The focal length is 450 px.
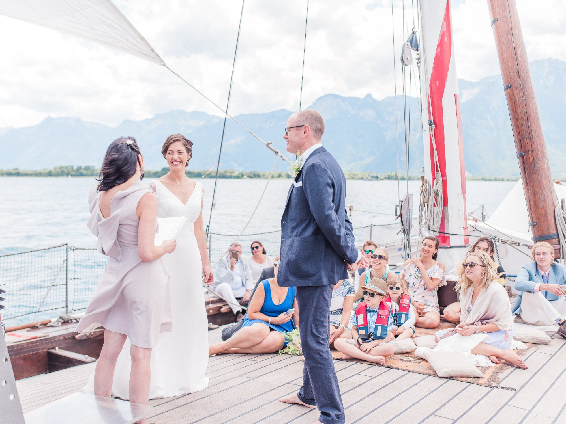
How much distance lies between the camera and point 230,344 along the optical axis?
12.9 ft

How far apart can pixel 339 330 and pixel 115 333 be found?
2142 millimetres

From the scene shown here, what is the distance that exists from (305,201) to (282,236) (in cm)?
24

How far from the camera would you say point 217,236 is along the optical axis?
2899 cm

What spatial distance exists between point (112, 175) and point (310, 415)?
5.52 feet

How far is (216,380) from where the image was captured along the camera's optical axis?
126 inches

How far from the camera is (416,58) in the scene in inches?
237

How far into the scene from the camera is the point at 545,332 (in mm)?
4312

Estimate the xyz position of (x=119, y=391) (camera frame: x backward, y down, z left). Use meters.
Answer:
(-2.78, 1.12, 1.02)

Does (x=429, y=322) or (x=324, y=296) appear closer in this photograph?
(x=324, y=296)

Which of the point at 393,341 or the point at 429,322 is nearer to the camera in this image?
the point at 393,341

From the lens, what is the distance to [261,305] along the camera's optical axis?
13.3 ft

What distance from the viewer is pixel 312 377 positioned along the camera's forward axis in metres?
2.30

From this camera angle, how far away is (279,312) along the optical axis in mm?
4094

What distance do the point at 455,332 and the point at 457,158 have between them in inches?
95.3

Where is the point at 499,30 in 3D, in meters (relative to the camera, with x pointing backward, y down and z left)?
(-4.61, -1.84, -2.19)

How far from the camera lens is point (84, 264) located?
1877cm

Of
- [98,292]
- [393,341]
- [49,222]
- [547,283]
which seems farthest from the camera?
[49,222]

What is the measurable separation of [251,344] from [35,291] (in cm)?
1625

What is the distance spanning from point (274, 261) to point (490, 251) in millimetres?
2114

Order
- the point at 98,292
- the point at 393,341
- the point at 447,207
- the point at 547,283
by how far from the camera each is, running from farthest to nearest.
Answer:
the point at 447,207 → the point at 547,283 → the point at 393,341 → the point at 98,292

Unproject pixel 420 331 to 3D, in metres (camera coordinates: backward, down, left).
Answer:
(-4.60, 1.22, -1.39)

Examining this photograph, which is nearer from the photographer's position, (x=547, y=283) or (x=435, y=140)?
(x=547, y=283)
